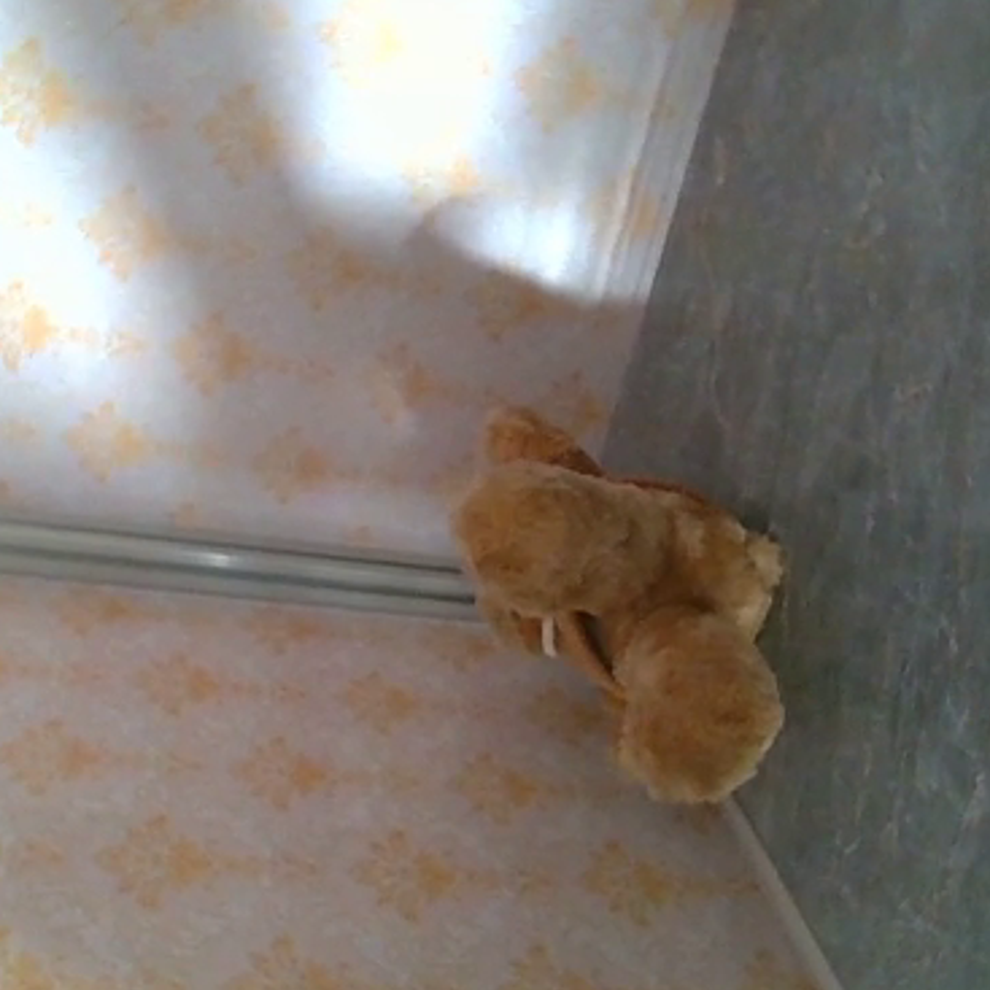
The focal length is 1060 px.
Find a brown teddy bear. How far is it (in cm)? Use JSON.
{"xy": [624, 578], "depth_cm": 45.7}
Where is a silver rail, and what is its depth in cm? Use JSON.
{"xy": [211, 565], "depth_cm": 73.4}
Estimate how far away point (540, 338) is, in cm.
73.5
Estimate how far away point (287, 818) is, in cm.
56.0
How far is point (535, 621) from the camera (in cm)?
60.4
